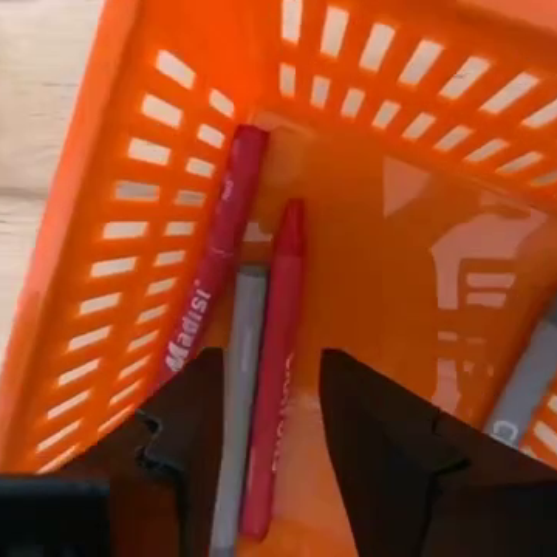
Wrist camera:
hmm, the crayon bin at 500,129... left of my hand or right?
Hmm, right.
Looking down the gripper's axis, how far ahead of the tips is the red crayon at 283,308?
It's 0.5 inches.
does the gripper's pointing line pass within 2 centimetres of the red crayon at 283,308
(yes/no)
Yes
